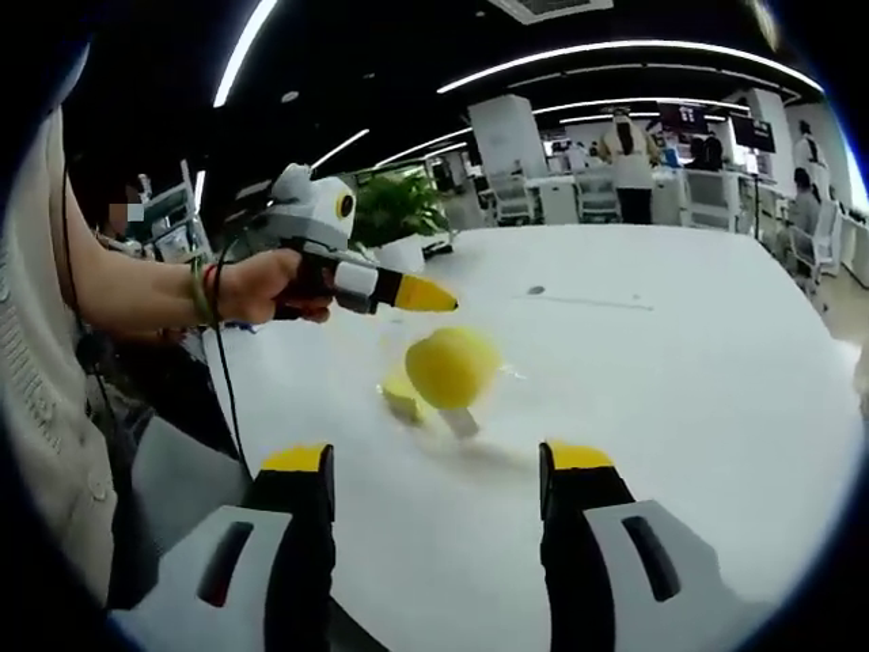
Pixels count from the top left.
### Width across the yellow silicone block, please. Measure in centimeters.
8.0 cm

